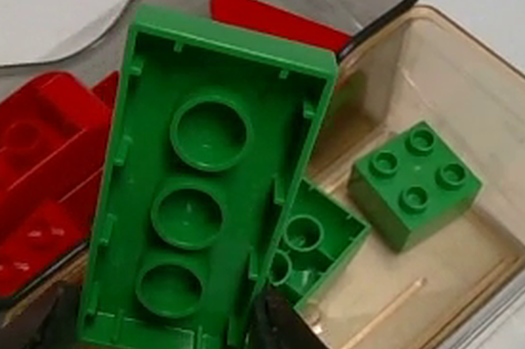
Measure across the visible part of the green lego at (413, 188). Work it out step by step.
Real size ≈ 3.4 cm
Edges: (381, 146), (443, 226)
Size in pixels = sqrt((443 - 381)^2 + (226 - 146)^2) = 101 px
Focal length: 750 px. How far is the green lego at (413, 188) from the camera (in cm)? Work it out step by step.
Distance = focal length * real size / size in pixels = 750 * 3.4 / 101 = 25.2 cm
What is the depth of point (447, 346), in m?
0.24
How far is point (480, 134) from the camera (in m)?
0.24
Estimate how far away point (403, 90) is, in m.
0.26
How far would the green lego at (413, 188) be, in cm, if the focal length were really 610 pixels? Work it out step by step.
Distance = focal length * real size / size in pixels = 610 * 3.4 / 101 = 20.5 cm
